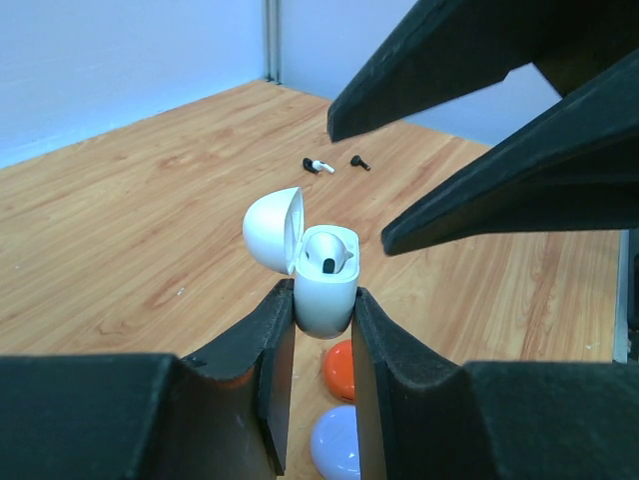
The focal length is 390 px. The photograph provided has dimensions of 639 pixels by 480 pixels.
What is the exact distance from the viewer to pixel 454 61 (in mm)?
111

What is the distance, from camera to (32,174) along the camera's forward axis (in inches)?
19.59

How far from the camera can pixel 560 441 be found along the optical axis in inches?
1.16

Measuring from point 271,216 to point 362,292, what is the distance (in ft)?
0.131

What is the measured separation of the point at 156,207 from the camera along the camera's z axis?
1.502ft

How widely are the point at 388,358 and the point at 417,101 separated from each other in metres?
0.080

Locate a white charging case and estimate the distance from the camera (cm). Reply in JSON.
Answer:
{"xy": [326, 285], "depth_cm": 11.5}

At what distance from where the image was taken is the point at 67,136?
1.918 ft

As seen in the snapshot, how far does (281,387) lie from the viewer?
0.320 feet

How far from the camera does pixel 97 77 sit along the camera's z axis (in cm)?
59.2

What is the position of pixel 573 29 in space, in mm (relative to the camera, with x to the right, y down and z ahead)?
(75, -65, 117)

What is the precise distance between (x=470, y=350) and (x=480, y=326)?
3.1 centimetres

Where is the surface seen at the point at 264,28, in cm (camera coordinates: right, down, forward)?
(-13.6, -47.2, 85.1)

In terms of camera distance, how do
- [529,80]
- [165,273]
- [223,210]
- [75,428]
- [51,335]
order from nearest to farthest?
[75,428], [51,335], [165,273], [223,210], [529,80]

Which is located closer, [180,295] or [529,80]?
[180,295]

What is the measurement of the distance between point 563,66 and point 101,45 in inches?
25.95

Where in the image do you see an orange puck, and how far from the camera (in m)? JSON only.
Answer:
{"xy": [341, 370], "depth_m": 0.284}

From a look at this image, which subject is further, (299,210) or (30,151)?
(30,151)

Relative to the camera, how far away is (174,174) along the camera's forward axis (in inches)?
20.38
